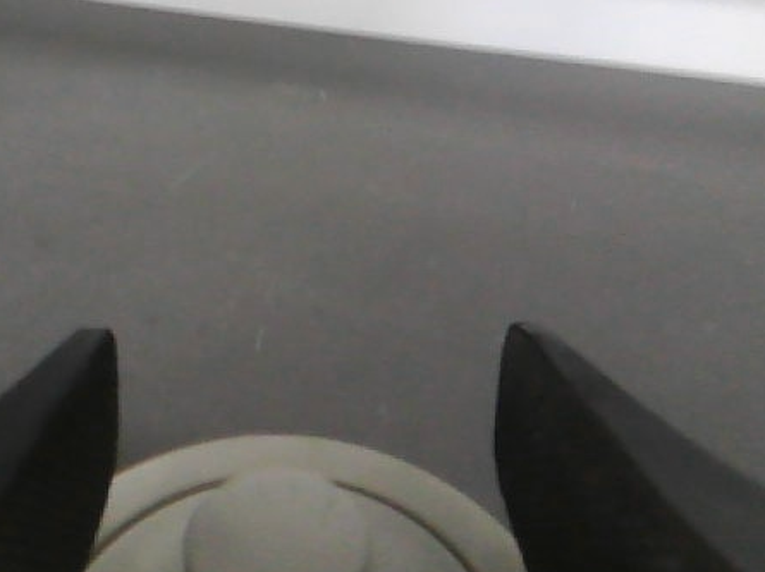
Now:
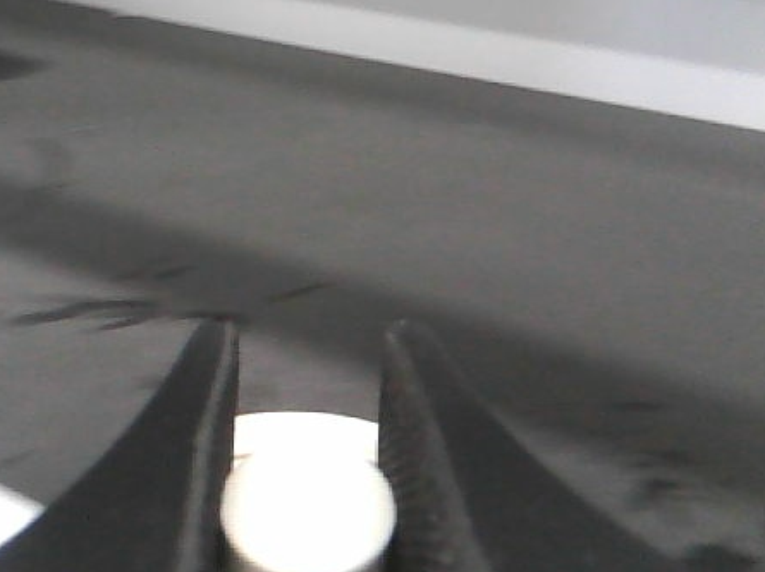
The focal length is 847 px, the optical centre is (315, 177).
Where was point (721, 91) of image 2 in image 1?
[619, 24]
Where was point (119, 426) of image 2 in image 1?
out of view
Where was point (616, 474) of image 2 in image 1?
out of view
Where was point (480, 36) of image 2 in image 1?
out of view
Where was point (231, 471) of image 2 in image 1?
on the gripper
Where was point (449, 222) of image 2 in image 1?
[211, 253]
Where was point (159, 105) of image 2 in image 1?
out of view
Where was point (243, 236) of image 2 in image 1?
out of view
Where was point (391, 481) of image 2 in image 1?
on the gripper
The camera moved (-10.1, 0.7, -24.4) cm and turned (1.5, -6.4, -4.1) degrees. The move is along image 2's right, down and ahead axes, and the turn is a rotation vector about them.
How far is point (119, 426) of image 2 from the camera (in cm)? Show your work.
Same point in image 1: out of view, so can't triangulate
Estimated depth ≈ 38.7 cm
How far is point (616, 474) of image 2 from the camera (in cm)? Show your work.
Same point in image 1: out of view, so can't triangulate
Estimated depth ≈ 38.0 cm
